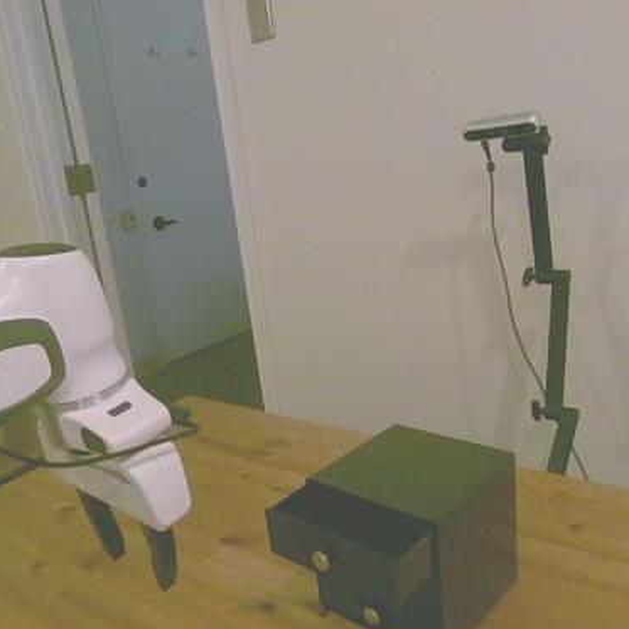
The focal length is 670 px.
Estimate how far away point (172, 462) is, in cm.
56.9
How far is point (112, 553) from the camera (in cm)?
69.6
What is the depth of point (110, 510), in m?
0.688
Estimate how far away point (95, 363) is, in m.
0.566
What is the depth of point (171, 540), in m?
0.627
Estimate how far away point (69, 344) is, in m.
0.546
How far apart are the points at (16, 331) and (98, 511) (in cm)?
25.8
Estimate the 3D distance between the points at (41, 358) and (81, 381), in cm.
5.4
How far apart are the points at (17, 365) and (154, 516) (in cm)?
17.2
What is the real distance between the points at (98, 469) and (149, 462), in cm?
8.2
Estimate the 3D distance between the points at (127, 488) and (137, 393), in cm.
8.3
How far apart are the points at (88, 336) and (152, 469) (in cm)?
12.3
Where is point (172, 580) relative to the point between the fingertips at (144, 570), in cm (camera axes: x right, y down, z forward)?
3.5, -0.3, -3.3
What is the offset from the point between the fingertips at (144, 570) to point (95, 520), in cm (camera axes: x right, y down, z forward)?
-5.2, -5.0, 0.6
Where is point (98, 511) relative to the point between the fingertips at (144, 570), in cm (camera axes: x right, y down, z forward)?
-4.6, -6.0, 0.0
